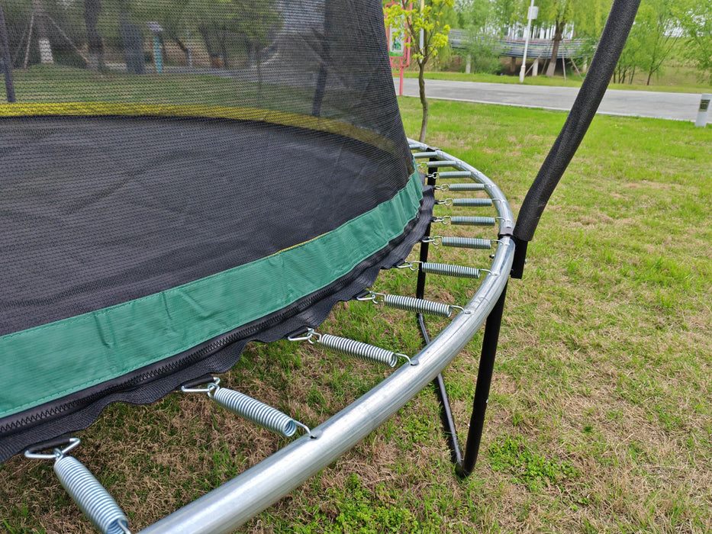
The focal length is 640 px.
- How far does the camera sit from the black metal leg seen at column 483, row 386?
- About 2463 mm
